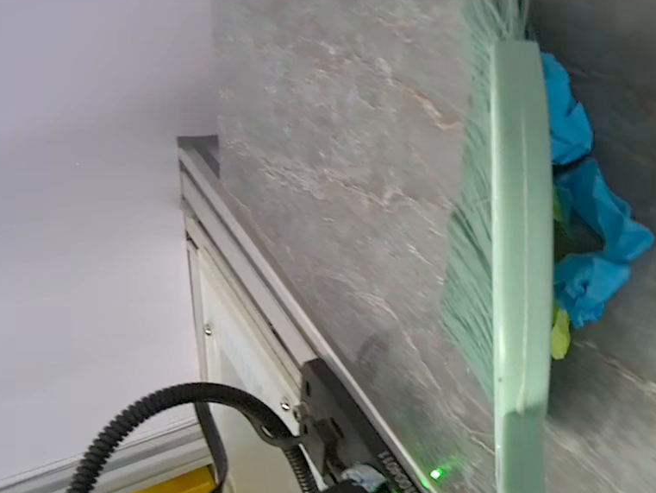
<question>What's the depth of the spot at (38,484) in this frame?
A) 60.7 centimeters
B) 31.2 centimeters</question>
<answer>A</answer>
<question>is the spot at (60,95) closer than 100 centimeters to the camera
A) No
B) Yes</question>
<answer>B</answer>
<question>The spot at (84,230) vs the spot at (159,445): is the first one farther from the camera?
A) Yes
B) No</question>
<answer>B</answer>
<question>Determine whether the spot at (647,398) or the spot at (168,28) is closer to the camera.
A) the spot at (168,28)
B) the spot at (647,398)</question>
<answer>B</answer>
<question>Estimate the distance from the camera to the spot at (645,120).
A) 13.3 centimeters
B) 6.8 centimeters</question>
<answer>A</answer>
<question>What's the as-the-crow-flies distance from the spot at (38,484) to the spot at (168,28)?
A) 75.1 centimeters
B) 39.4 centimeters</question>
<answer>B</answer>
